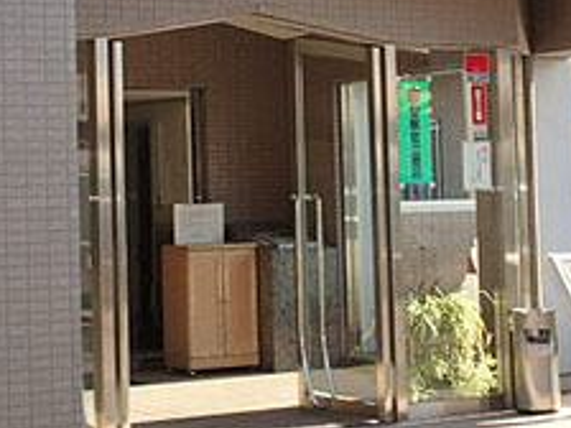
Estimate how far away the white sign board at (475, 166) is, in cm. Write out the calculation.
Edges: (474, 140), (475, 191)
Real size ≈ 30.6 cm
Apparent size = √((475 − 474)² + (191 − 140)²) = 51 px
Focal length ≈ 1690 px
Distance from the camera = focal length × real size / apparent size = 1690 × 30.6 / 51 = 1014.0 cm
